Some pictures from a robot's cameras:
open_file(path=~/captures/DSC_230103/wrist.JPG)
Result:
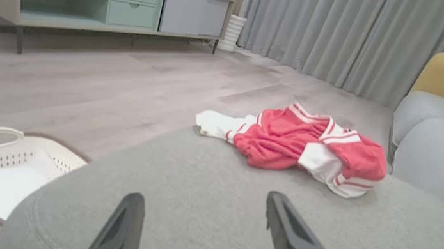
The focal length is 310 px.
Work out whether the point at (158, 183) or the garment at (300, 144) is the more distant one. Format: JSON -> {"estimate": "garment at (300, 144)"}
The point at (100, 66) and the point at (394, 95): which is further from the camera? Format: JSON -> {"estimate": "point at (394, 95)"}
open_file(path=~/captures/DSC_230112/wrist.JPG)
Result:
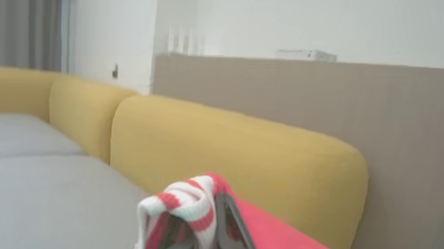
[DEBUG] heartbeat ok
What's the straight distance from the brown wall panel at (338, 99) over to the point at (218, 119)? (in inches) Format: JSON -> {"estimate_in": 14.8}
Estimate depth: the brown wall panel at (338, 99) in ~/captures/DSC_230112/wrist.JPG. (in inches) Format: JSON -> {"estimate_in": 39.7}
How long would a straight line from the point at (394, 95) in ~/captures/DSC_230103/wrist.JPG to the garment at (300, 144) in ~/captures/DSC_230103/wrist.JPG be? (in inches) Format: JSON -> {"estimate_in": 142.5}
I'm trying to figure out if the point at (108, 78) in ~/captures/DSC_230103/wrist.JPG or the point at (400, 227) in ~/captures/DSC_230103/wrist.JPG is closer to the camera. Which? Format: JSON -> {"estimate": "point at (400, 227) in ~/captures/DSC_230103/wrist.JPG"}
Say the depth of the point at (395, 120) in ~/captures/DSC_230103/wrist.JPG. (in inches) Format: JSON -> {"estimate_in": 90.4}
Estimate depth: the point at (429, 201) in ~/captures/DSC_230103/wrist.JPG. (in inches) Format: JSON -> {"estimate_in": 17.4}
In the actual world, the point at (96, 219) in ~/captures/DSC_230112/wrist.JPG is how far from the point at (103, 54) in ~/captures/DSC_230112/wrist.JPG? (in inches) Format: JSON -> {"estimate_in": 74.3}
